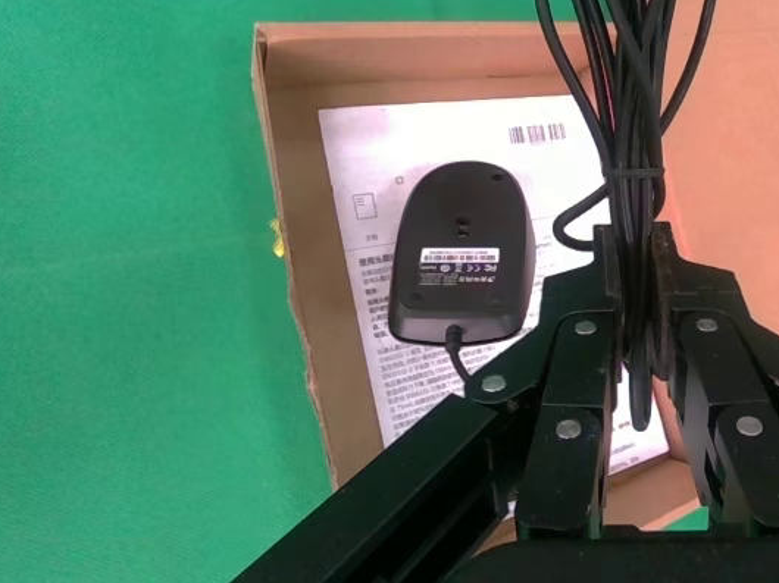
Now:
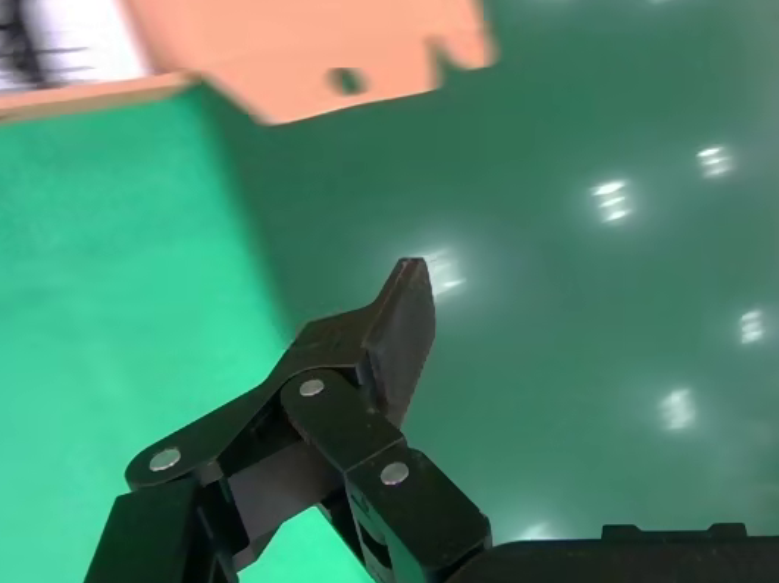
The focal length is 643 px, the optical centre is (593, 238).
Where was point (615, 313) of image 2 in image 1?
out of view
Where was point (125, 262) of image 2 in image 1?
out of view
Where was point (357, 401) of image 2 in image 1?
on the gripper
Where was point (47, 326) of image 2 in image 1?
out of view
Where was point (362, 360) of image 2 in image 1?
on the gripper
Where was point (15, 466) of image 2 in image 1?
out of view
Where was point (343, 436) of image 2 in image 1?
on the gripper
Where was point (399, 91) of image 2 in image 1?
out of view
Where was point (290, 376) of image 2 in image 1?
on the gripper
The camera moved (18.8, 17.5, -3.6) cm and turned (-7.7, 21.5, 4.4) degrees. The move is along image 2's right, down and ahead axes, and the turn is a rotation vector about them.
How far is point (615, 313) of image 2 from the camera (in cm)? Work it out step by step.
Same point in image 1: out of view, so can't triangulate
Depth by eye: about 72.9 cm
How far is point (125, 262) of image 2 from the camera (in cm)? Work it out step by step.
Same point in image 1: out of view, so can't triangulate
Depth by eye: about 37.6 cm
